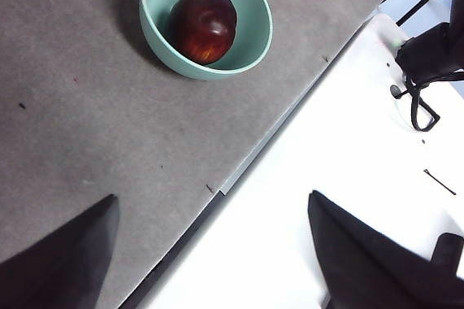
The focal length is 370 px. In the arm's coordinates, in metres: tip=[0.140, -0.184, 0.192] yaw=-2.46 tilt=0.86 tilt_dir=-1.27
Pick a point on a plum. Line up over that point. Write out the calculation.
Plum: at (202, 25)
Spot straight below the gripper: (121, 247)
Error right in the picture ≈ 0.037 m
Error up in the picture ≈ 0.166 m
Picture right, in the arm's axes = (cos(yaw), sin(yaw)) = (cos(-2.46), sin(-2.46)) = (-0.777, -0.630)
Picture up, in the arm's axes = (-sin(yaw), cos(yaw)) = (0.630, -0.777)
Move = error right · picture right + error up · picture up = 0.037 · (-0.777, -0.630) + 0.166 · (0.630, -0.777) = (0.076, -0.152) m
Goal = tip + move = (0.140, -0.184) + (0.076, -0.152) = (0.216, -0.336) m
Distance to move = √(0.076² + (-0.152)²) = 0.170 m
Already lined up (within 0.02 m)? 0.170 ≥ 0.02, so no
